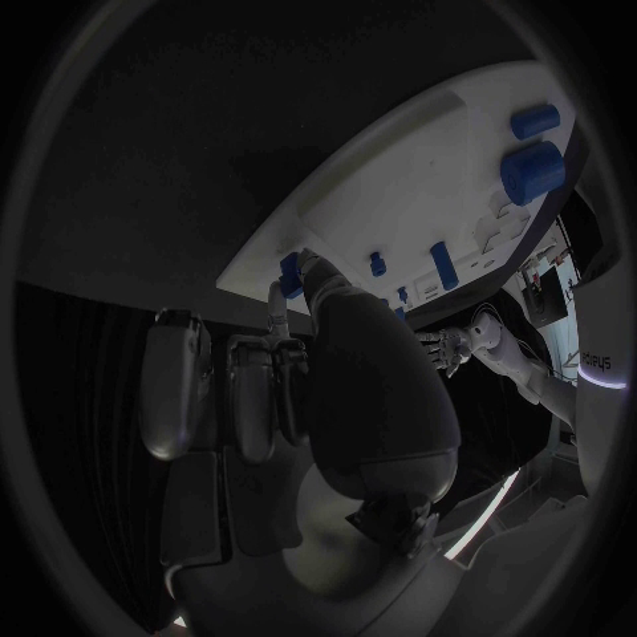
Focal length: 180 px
<question>Is the surface at (254,287) more remote from the camera than the surface at (317,243)? Answer yes or no.</question>
<answer>Yes.</answer>
<question>Which one is deeper in the image, the surface at (404,140) or the surface at (404,262)? Answer in a sentence.</question>
<answer>The surface at (404,262) is further.</answer>
<question>Which is the more distant of the surface at (216,194) and the surface at (377,149)? Answer in a sentence.</question>
<answer>It's the surface at (216,194).</answer>
<question>depth of the surface at (203,271)
Tell me briefly.</question>
<answer>152 mm.</answer>
